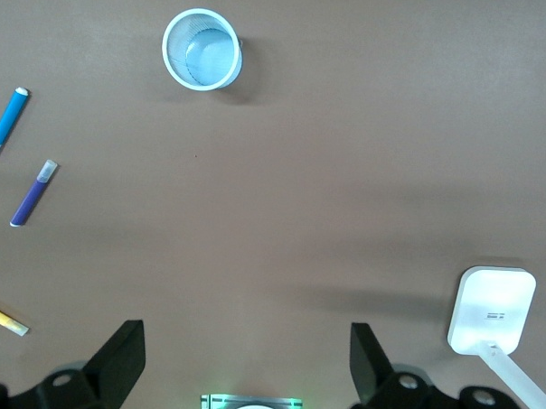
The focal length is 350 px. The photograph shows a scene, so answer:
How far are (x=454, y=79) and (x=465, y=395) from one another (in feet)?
1.688

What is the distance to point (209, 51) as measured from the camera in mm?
494

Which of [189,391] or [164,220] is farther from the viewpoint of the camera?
[189,391]

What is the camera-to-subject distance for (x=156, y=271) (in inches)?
23.61

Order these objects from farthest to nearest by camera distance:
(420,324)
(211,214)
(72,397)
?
(420,324) → (211,214) → (72,397)

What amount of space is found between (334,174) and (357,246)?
0.130m

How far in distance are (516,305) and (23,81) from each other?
868mm

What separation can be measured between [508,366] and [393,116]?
0.446 metres

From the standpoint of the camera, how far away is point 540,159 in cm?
53.5

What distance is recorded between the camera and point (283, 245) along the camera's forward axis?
58.2 centimetres

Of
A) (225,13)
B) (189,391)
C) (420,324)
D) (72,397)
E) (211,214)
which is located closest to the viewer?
(72,397)

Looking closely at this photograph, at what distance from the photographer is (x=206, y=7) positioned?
0.483 metres

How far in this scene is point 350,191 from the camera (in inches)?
21.82

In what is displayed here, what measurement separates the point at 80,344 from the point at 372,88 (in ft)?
2.219

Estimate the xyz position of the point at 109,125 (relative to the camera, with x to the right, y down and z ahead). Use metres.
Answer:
(-0.249, -0.120, 0.531)

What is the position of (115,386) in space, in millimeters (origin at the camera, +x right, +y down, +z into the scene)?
(-55, 64, 122)

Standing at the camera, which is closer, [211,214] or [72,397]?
[72,397]

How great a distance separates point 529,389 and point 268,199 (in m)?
0.481

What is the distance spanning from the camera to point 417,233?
0.573m

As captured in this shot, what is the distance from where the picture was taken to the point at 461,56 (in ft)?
1.623

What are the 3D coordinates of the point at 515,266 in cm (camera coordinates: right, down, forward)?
(41.2, 10.6, 58.7)

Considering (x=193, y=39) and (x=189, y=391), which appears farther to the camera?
(x=189, y=391)

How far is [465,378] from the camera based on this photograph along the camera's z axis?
654 mm
